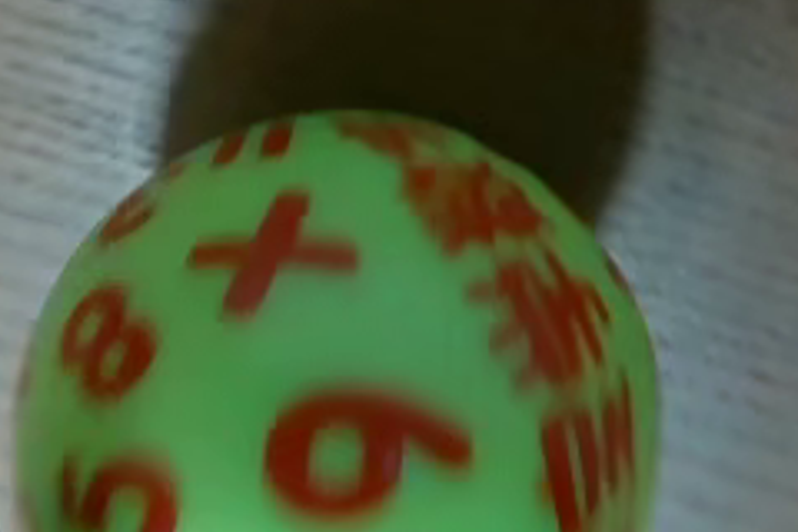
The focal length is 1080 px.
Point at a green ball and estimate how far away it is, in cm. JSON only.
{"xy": [334, 423], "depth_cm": 8.2}
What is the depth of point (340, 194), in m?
0.09
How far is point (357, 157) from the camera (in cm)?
9.7
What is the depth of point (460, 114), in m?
0.13
